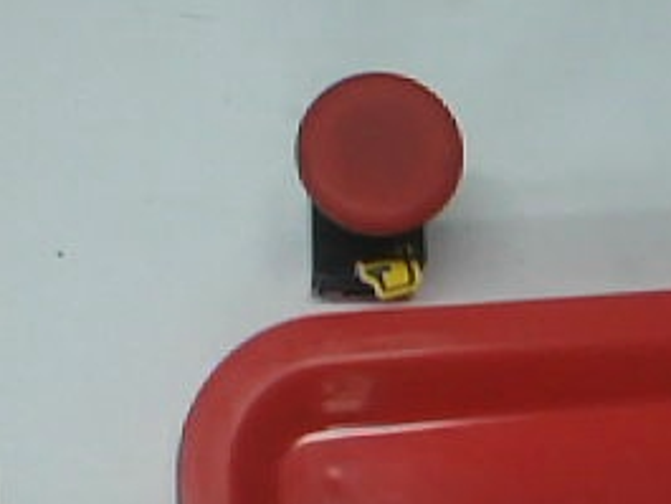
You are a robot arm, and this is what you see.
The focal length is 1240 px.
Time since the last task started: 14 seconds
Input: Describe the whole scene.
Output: A round red button on a black base with a yellow part sits on a pale, whitish surface. Below it, a shiny red tray with a rounded corner runs out of view at the right and bottom of the photo.
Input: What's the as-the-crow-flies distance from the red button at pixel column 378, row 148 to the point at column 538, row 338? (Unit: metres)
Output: 0.071
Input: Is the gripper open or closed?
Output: I can't tell, because no part of the gripper is visible in the photo.
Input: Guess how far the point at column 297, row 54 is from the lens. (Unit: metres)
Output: 0.369
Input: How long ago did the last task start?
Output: 14 seconds ago.
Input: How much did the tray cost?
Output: Can't tell from the photo.
